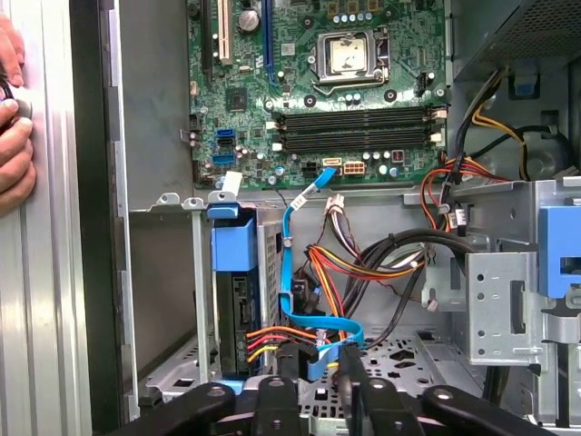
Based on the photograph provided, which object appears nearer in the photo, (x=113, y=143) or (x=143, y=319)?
(x=113, y=143)

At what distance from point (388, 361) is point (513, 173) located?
0.208 m

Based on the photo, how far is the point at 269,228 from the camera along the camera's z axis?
24.3 cm

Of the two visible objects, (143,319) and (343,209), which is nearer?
(143,319)

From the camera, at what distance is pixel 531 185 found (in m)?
0.191

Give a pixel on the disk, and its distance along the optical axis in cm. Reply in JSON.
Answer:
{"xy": [234, 250], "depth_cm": 21.6}

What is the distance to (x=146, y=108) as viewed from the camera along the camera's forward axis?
289mm

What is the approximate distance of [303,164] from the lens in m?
0.337

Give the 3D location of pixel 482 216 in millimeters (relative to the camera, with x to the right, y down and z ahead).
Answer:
(139, -4, 259)

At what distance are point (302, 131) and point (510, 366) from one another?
0.248 m

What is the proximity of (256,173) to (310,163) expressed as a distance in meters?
0.056

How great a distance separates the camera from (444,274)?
0.295m

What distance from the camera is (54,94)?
40.2 centimetres

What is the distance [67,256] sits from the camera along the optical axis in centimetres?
40.6

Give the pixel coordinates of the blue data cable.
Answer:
[289,264]

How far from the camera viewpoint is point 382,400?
102mm

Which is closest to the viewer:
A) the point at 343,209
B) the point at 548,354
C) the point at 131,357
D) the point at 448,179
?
the point at 548,354

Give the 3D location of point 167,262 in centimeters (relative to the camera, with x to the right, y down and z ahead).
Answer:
(-10.7, 3.5, 31.1)
